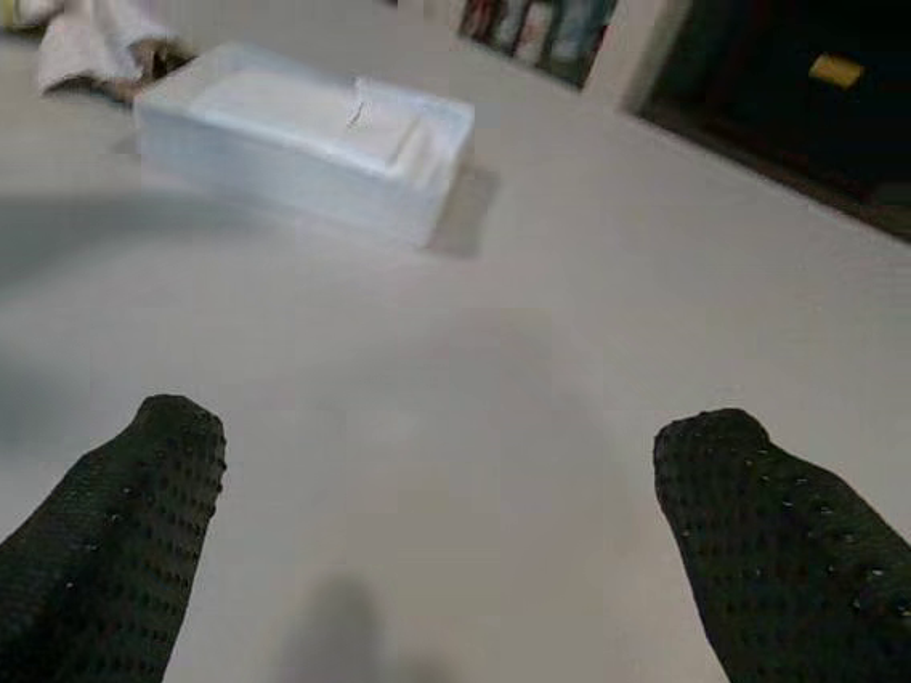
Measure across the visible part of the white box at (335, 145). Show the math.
Actual size: about 15.4 cm
Edge pixels: (142, 94), (455, 178)
Size in the image = sqrt((455 - 142)^2 + (178 - 94)^2) = 324 px
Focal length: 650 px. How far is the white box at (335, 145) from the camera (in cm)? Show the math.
Distance from the camera = focal length * actual size / size in the image = 650 * 15.4 / 324 = 30.9 cm
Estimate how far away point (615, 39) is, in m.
0.921
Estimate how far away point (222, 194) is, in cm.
31.2
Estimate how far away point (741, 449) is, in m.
0.080
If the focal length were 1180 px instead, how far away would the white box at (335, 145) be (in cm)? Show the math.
Distance from the camera = focal length * actual size / size in the image = 1180 * 15.4 / 324 = 56.1 cm
